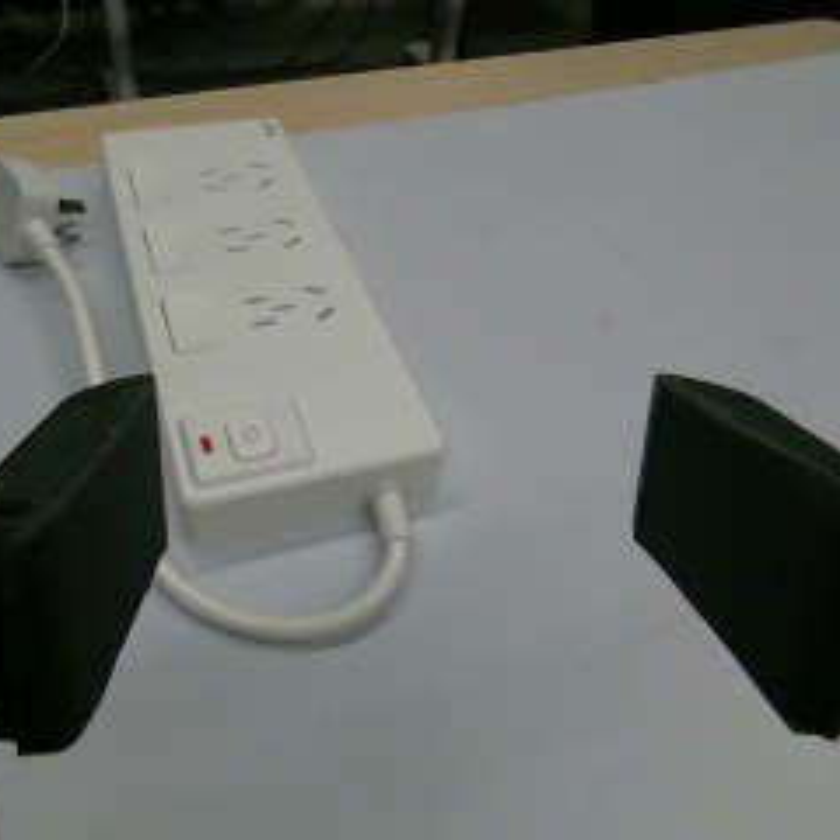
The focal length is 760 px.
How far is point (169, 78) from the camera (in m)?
1.670
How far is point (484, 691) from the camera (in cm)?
21.7
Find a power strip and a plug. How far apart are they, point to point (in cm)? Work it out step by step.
Power strip: at (299, 428), depth ≈ 24.1 cm
Plug: at (22, 194), depth ≈ 29.8 cm
Offset in the image plane ≈ 14.5 cm
Depth offset = 29.8 − 24.1 = 5.7 cm
Total distance = √(offset in the image plane² + depth offset²) = √(14.5² + 5.7²) = 15.6 cm
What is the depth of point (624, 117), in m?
0.444
